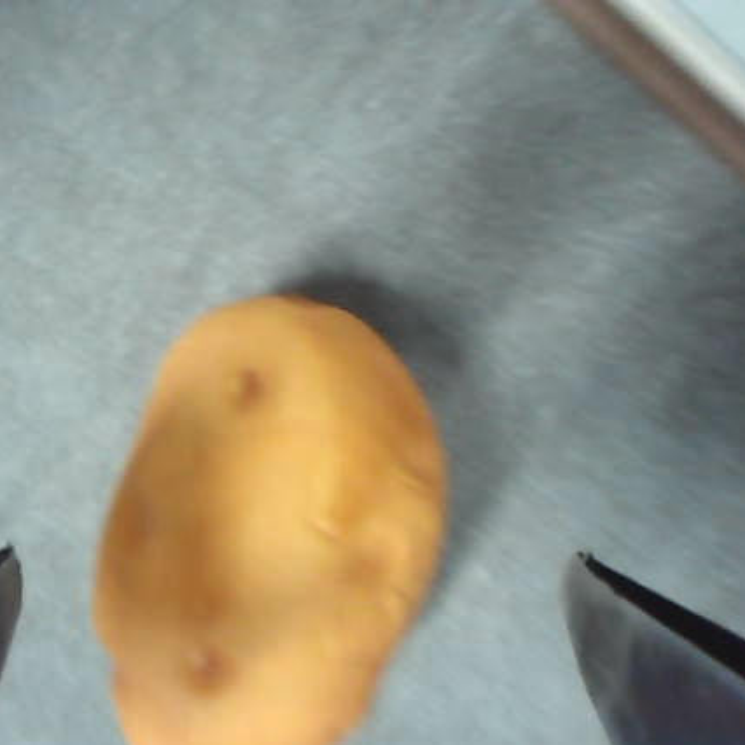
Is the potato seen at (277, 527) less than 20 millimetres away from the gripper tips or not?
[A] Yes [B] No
[A] Yes
